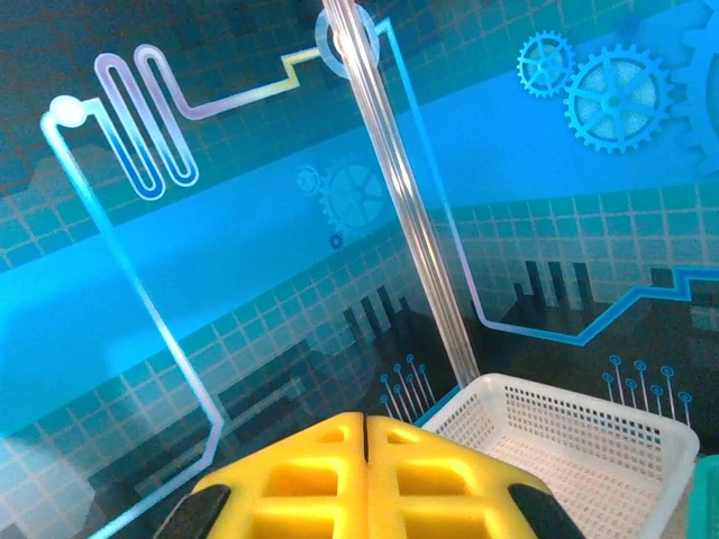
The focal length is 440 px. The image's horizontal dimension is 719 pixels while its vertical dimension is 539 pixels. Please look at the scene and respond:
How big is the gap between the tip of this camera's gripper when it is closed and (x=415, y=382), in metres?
0.867

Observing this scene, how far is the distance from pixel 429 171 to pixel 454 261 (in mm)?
187

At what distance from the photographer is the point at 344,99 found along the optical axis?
797 millimetres

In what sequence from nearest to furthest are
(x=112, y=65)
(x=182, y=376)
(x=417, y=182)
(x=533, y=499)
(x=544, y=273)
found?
(x=533, y=499)
(x=112, y=65)
(x=182, y=376)
(x=544, y=273)
(x=417, y=182)

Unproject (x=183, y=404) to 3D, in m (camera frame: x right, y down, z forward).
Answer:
(-0.275, 0.203, 0.677)

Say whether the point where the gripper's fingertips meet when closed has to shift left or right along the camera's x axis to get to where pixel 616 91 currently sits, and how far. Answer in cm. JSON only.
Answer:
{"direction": "right", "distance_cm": 30.2}

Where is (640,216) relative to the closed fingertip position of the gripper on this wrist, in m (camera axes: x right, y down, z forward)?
(0.360, -0.109, 0.469)

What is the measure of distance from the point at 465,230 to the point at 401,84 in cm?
28.4

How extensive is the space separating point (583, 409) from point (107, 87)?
0.831 m

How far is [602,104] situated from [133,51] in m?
0.628

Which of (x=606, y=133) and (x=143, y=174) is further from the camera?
(x=143, y=174)

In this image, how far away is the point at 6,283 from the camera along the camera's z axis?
0.549 m

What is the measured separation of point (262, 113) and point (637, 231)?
581 millimetres

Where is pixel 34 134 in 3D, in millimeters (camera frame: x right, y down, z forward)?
(-416, -178, 554)

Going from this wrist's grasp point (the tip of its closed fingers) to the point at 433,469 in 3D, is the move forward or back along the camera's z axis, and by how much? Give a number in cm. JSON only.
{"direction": "back", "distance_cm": 2.2}

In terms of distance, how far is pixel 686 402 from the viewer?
62.7 centimetres

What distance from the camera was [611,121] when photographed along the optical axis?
53.7cm

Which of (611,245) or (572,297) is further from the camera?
(572,297)

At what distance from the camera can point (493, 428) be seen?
2.618 feet

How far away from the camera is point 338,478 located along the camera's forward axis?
0.067 metres

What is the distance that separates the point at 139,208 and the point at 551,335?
2.291ft

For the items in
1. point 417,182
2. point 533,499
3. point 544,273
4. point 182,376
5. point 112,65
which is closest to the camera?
point 533,499

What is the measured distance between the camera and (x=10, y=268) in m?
0.550

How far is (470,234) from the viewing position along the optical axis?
2.668 ft

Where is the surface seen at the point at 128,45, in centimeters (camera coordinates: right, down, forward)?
(-32.3, -31.8, 60.4)

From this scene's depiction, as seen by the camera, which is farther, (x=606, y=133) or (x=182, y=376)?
(x=182, y=376)

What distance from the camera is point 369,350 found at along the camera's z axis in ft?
2.829
